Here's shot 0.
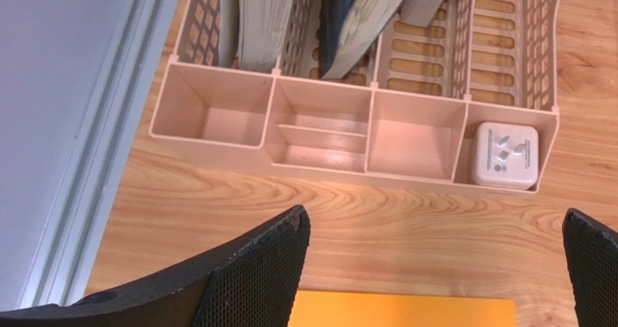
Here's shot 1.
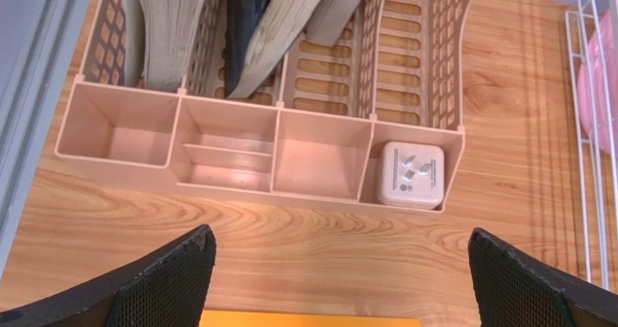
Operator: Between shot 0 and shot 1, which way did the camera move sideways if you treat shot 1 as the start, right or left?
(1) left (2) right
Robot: 1
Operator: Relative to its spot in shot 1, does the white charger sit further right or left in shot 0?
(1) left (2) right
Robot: 2
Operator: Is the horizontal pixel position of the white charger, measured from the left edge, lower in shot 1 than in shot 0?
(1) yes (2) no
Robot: 1
